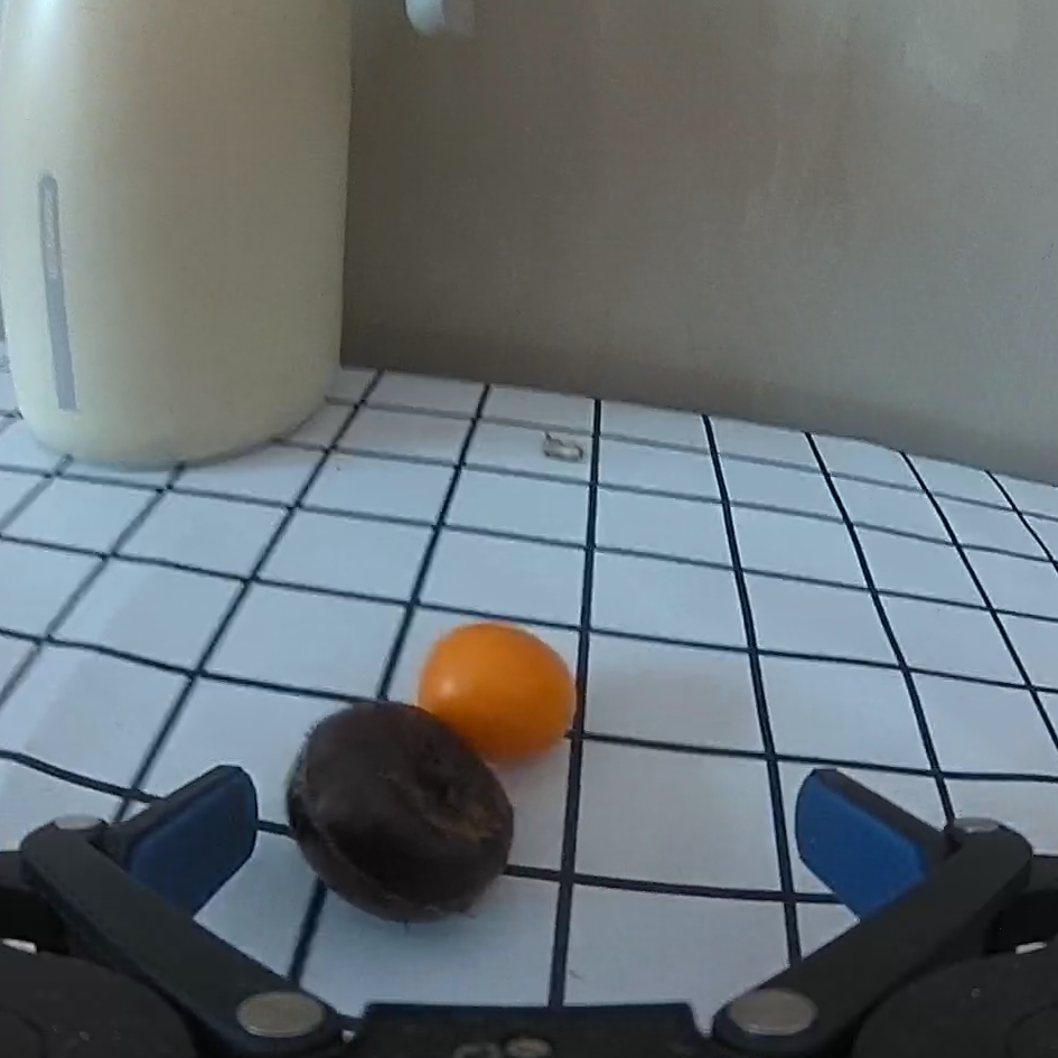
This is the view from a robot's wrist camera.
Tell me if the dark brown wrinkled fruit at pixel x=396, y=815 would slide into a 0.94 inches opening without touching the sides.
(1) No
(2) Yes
(1)
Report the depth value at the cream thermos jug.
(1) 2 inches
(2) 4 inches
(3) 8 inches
(3)
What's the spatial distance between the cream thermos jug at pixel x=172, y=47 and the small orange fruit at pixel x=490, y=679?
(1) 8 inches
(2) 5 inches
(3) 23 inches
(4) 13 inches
(1)
